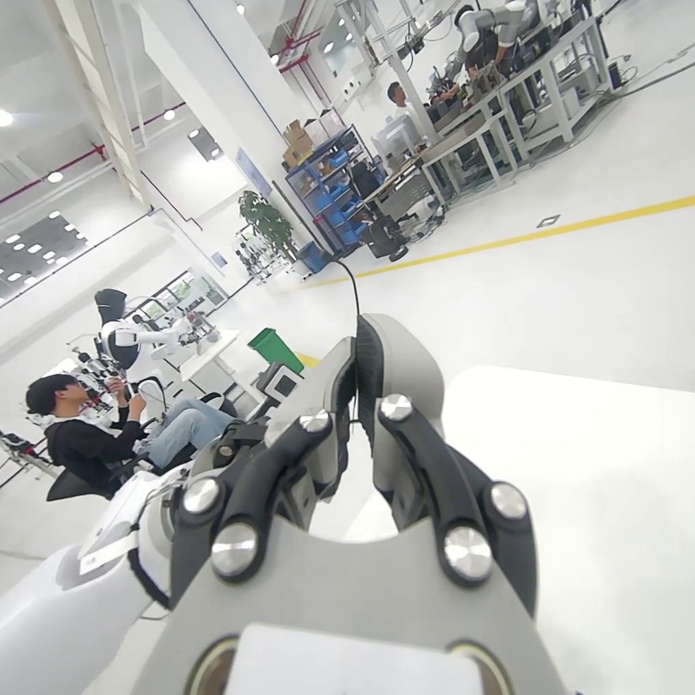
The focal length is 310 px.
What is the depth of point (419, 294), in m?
2.52
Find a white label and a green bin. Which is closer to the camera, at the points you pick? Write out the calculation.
White label: pixel (287, 673), depth ≈ 4.2 cm
Green bin: pixel (268, 343), depth ≈ 252.6 cm
Compare the depths: 4.2 < 252.6
Answer: white label
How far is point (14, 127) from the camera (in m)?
3.98
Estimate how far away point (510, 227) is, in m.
2.45
